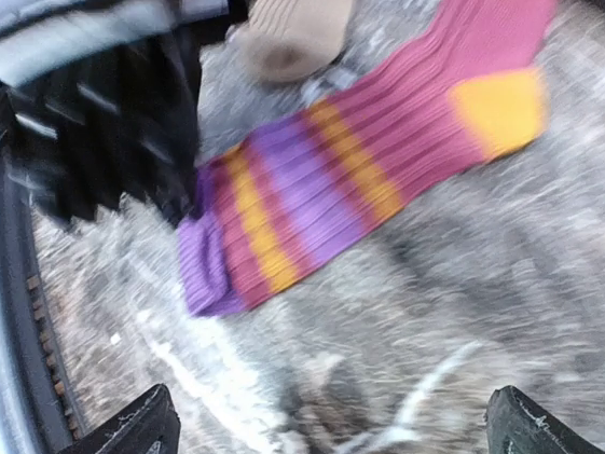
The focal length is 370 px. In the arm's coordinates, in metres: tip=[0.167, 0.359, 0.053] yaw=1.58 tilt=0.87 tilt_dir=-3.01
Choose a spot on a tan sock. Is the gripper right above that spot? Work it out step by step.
Tan sock: pixel (292, 36)
Spot straight below the gripper: (351, 403)
Error right in the image: about -0.030 m
Error up in the image: about 0.199 m
Image right, in the arm's axes = (cos(yaw), sin(yaw)) = (cos(1.58), sin(1.58)) = (-0.009, 1.000)
Image up, in the arm's axes = (-sin(yaw), cos(yaw)) = (-1.000, -0.009)
Move = error right * image right + error up * image up = -0.030 * (-0.009, 1.000) + 0.199 * (-1.000, -0.009) = (-0.199, -0.032) m
New position = tip + move = (0.167, 0.359) + (-0.199, -0.032) = (-0.032, 0.327) m
Length of the move = sqrt((-0.199)^2 + (-0.032)^2) = 0.202 m
Lined up (within 0.02 m)? 0.202 >= 0.02, so no
